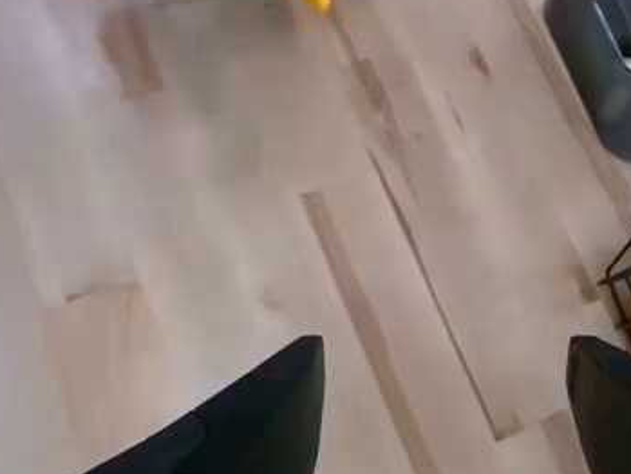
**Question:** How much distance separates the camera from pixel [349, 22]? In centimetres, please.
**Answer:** around 34.6cm

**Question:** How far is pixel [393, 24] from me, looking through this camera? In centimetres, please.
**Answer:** around 34.7cm

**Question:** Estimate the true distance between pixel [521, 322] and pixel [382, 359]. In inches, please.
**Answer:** around 3.0in

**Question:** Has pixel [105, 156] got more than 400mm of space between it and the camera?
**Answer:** no

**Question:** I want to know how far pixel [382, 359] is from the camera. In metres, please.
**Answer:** around 0.291m

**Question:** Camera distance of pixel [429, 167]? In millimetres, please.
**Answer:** around 322mm

